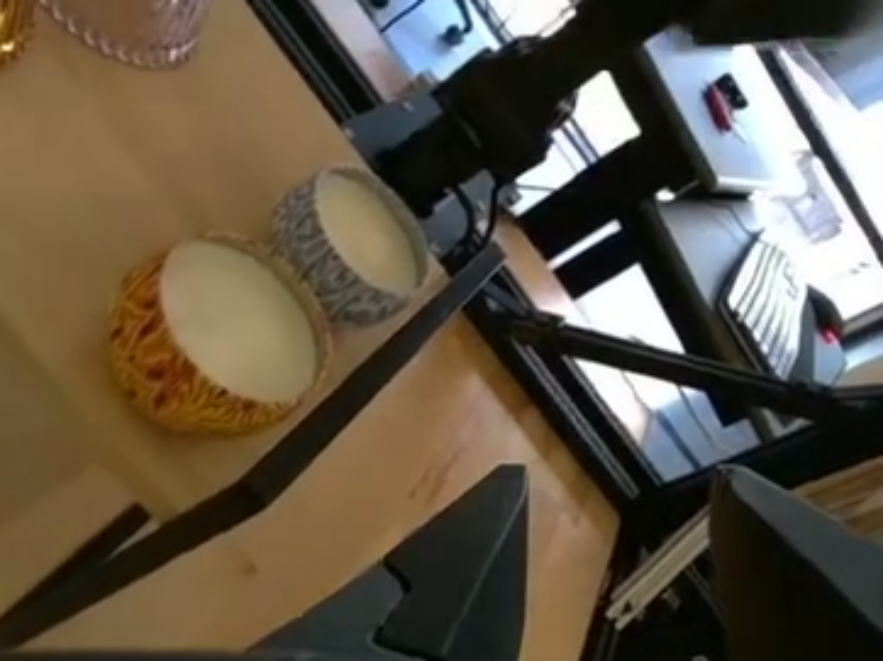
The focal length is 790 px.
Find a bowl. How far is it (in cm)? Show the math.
Position in the image: (220, 340)
Opposite edges: (110, 334), (328, 334)
Span in pixels = 328 − 110 = 218 px
Real span ≈ 6.4 cm
Depth = focal length × real span ÷ span in pixels = 790 × 6.4 ÷ 218 = 23.2 cm
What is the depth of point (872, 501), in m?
3.575
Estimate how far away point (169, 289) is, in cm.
21.9
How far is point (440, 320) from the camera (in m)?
0.315
